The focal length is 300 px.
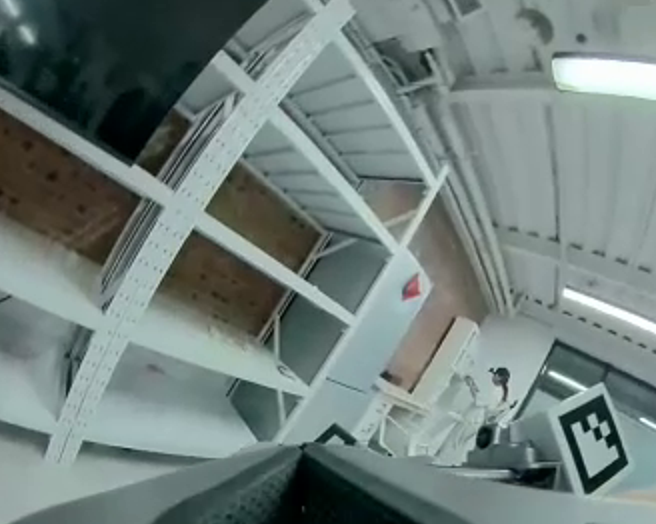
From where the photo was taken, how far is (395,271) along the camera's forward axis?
152.9 centimetres

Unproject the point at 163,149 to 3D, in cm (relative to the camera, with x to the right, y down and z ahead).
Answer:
(-73.8, -53.7, 124.6)

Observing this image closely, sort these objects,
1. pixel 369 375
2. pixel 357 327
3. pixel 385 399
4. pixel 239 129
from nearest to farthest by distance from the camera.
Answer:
1. pixel 239 129
2. pixel 357 327
3. pixel 369 375
4. pixel 385 399

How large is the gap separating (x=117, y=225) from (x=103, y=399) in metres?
0.77

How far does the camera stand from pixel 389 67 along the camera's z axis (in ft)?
6.12

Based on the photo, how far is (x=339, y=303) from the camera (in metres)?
1.55

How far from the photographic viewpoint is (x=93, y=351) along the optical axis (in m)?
0.69

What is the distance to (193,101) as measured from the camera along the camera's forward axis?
1.17m

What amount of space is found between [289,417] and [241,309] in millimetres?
686

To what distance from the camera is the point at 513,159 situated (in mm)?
2419

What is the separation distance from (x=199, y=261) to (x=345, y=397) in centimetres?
108.8

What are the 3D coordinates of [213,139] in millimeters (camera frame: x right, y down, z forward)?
(-317, -355, 802)

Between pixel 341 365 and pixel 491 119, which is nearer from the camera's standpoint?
pixel 341 365

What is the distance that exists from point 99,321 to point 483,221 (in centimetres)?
307.4

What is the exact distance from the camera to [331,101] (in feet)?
4.74

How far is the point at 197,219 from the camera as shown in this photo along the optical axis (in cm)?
82.8

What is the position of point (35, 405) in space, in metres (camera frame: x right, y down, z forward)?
(-0.924, 0.426, 0.633)

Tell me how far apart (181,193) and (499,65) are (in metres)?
2.05

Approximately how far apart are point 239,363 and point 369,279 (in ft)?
2.49

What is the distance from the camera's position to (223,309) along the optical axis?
5.346 ft

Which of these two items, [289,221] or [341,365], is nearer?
[341,365]

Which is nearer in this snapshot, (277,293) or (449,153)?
(277,293)

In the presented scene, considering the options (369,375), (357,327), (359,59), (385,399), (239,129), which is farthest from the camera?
(385,399)
